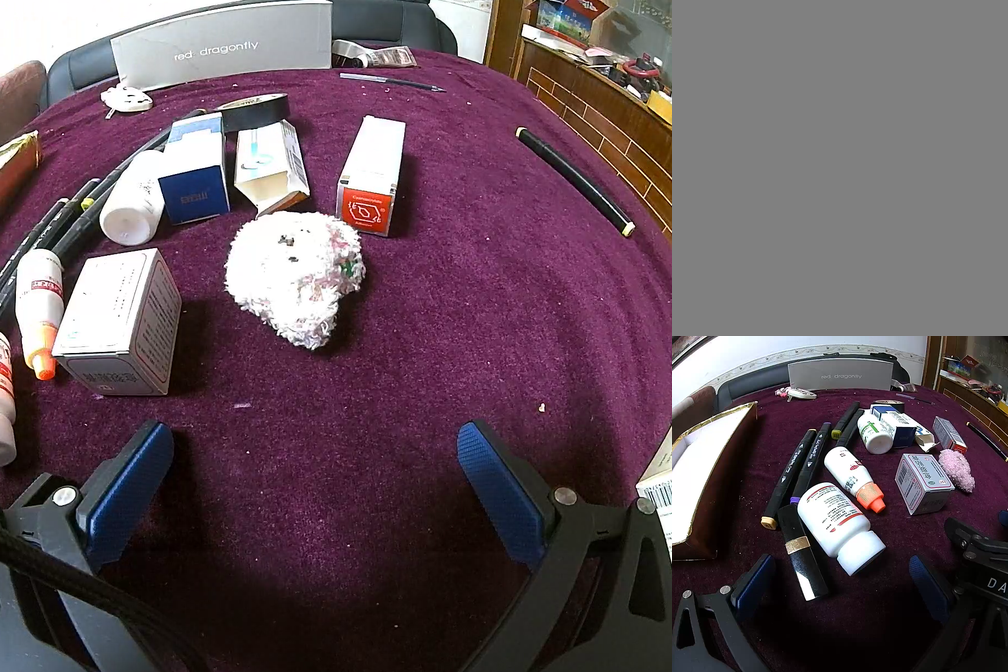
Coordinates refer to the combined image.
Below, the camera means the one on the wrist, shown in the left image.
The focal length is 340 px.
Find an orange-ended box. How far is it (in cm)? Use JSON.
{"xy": [374, 179], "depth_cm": 14.9}
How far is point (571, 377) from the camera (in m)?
0.120
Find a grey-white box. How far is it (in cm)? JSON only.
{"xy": [122, 324], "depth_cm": 9.7}
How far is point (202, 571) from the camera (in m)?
0.086
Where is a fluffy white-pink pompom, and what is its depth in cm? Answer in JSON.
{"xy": [295, 275], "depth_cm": 11.8}
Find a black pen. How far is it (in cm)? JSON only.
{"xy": [575, 179], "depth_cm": 20.6}
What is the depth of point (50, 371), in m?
0.116
